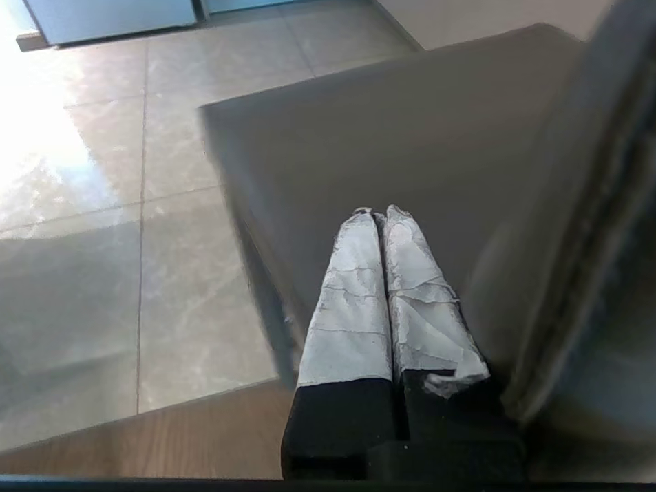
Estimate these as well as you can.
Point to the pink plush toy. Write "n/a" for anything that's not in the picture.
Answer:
n/a
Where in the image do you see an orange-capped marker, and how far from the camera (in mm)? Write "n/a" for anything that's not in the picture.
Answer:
n/a
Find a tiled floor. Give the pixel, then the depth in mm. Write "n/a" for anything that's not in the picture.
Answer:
x=102, y=204, 1109 mm
